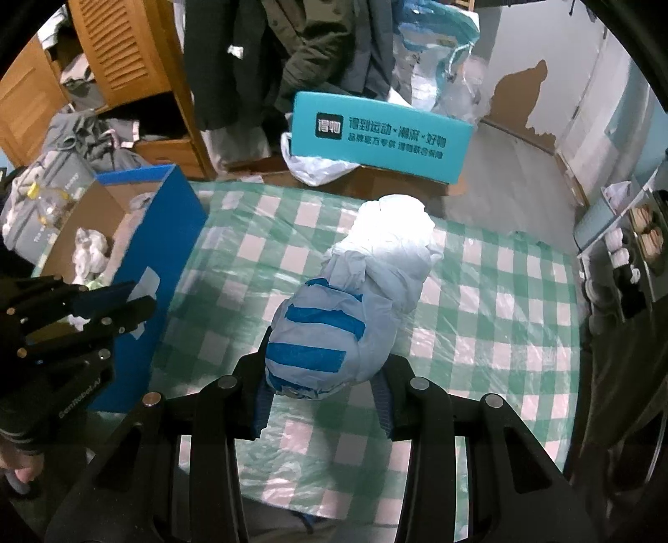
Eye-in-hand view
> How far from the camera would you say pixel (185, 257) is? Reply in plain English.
The depth is 32.1 cm.
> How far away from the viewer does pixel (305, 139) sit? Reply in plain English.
It's 45.7 cm away.
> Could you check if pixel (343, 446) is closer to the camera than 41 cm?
Yep
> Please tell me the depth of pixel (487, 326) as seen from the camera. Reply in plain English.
It's roughly 28.4 cm from the lens.
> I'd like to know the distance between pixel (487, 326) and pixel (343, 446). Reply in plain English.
23.3 cm or so.
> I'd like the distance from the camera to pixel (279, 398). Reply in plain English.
Roughly 25.6 cm.
